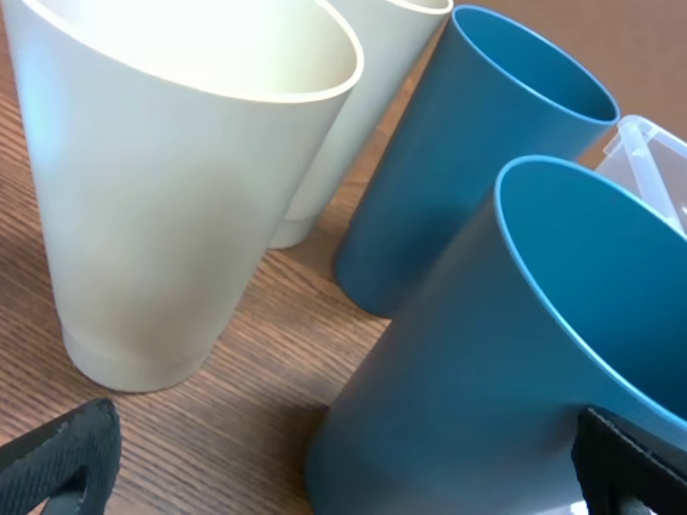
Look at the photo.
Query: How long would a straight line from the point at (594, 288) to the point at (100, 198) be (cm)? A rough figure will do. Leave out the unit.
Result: 16
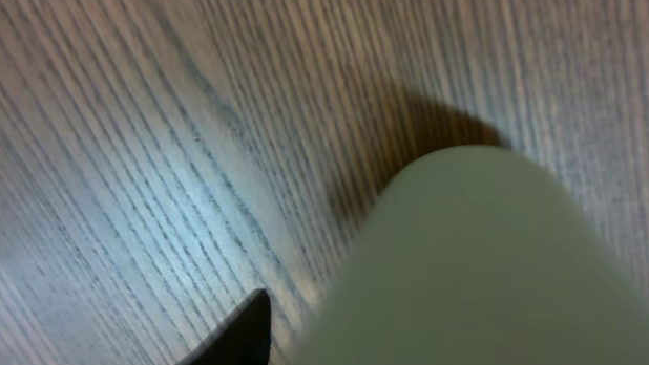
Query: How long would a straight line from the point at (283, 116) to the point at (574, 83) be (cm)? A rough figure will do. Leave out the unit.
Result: 9
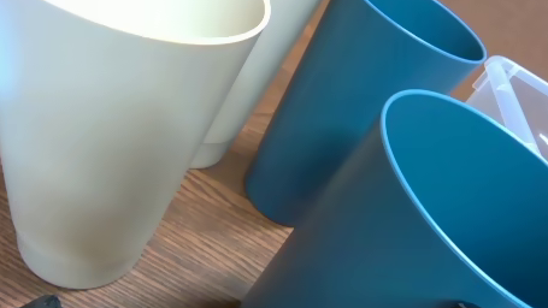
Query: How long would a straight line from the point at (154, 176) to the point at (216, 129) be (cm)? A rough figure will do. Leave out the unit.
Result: 13
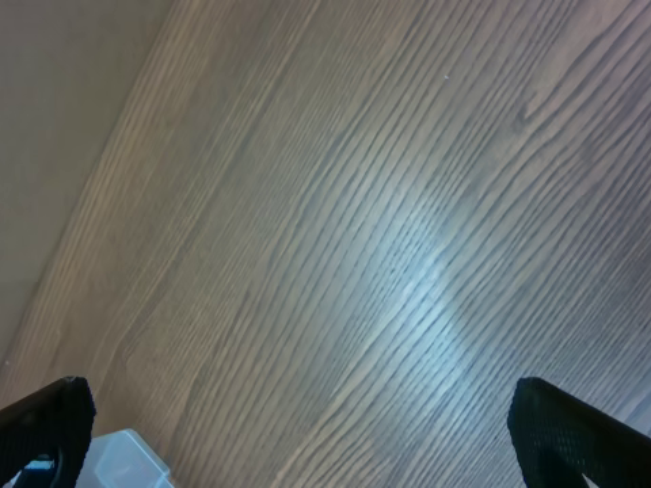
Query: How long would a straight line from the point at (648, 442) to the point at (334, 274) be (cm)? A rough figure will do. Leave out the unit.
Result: 31
